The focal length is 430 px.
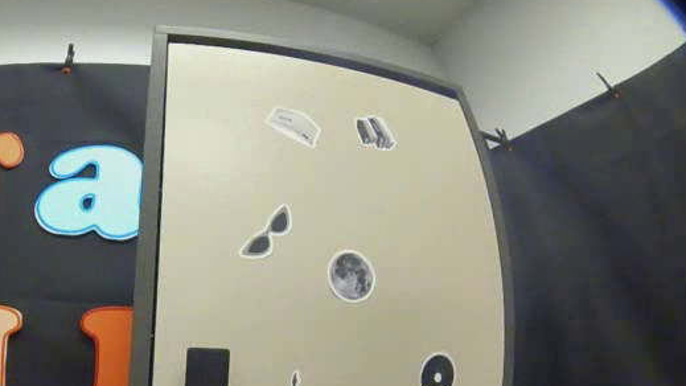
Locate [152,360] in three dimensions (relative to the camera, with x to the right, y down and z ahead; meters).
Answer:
(-0.135, 0.140, 0.263)

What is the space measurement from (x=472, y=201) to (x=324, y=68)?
0.224m

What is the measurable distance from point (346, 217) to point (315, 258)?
0.181 ft

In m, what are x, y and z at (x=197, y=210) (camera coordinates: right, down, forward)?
(-0.116, 0.015, 0.324)

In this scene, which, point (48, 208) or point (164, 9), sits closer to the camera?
point (48, 208)

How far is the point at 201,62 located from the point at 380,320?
326 mm

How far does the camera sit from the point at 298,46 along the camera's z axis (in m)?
0.479

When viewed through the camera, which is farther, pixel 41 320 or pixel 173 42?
pixel 41 320

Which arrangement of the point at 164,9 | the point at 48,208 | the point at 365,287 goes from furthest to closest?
1. the point at 164,9
2. the point at 48,208
3. the point at 365,287

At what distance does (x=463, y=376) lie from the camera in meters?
0.376

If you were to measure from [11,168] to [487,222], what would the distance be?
813mm

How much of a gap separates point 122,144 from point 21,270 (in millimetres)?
356

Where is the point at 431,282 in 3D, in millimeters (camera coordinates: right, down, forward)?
(88, 88, 395)

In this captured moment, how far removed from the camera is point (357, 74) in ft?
1.579

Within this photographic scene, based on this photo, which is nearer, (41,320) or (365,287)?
(365,287)

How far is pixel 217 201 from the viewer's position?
0.335 metres

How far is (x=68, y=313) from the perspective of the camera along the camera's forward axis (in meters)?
0.556

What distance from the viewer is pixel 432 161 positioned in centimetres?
46.1

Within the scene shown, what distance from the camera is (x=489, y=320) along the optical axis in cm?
41.6

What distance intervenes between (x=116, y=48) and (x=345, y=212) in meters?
1.055

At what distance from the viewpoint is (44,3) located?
1.138 m

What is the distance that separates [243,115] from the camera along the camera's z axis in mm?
389

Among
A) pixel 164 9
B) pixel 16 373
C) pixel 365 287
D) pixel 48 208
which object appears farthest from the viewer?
pixel 164 9
